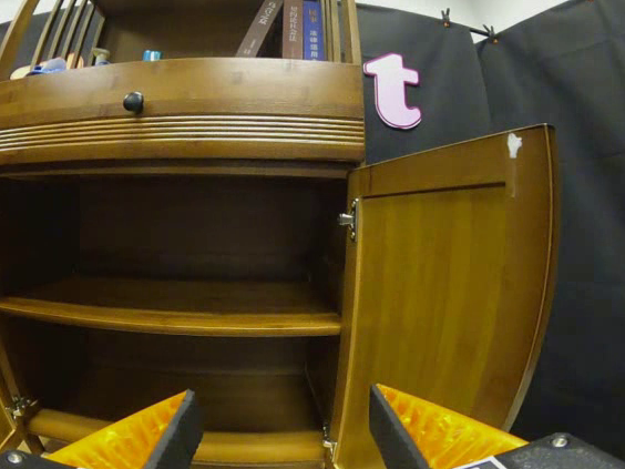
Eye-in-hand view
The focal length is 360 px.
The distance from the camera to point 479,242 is twenty-two centimetres.
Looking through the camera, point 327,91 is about forty-two centimetres away.
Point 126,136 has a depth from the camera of thirty-seven centimetres.
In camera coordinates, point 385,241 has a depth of thirty-six centimetres.
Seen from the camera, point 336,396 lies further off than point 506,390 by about twenty-nine centimetres.
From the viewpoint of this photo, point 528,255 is eighteen centimetres away.
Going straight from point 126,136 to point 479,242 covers thirty-nine centimetres.
